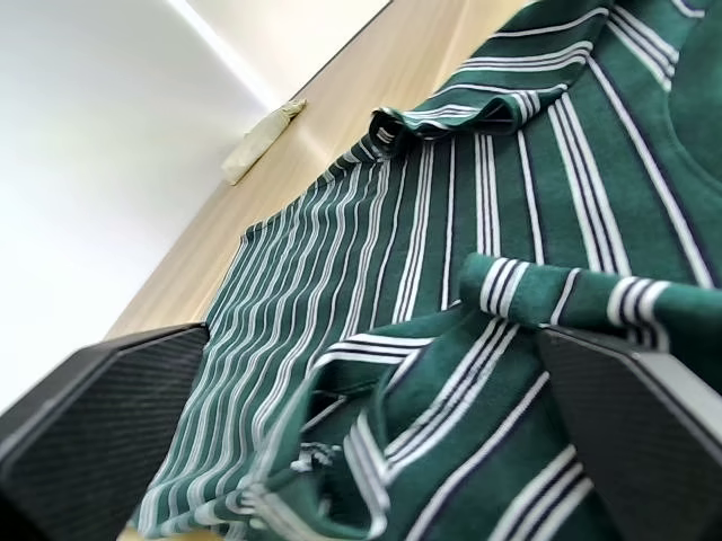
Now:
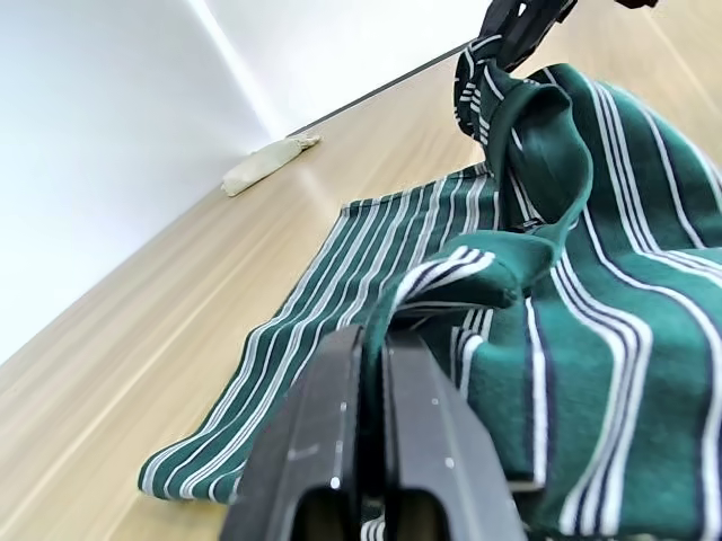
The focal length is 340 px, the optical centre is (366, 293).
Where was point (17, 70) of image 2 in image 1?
[6, 108]
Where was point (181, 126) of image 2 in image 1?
[172, 125]
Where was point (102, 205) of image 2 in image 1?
[118, 220]
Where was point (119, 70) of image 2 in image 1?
[100, 83]
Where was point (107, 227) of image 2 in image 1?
[128, 239]
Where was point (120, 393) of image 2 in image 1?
hidden
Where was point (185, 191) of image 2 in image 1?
[192, 189]
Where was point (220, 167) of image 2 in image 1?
[220, 157]
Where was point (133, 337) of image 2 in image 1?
hidden
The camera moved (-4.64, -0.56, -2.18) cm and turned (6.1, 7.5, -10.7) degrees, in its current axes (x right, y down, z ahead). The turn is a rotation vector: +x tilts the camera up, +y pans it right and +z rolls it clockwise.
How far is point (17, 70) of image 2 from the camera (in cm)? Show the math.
Match in image 1: (6, 108)
Lens distortion: too large to triangulate
Depth ≈ 53.6 cm
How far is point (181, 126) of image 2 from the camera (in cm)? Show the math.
Match in image 1: (172, 125)
Lens distortion: small
Corrected for the turn = (172, 125) rotated by (-6.1, -7.5, 10.7) degrees = (154, 119)
Shift in x = 154 - 181 = -27 px
Pixels from centre = 154 - 366 = -212 px
Depth = (focal length × move right - pixels from centre × move ahead) / shift = (340 × (-4.64) - (-212) × (-2.18)) / (-27) = (-1577.6 - 462.16) / (-27) = -2039.76 / (-27) = 75.5 cm
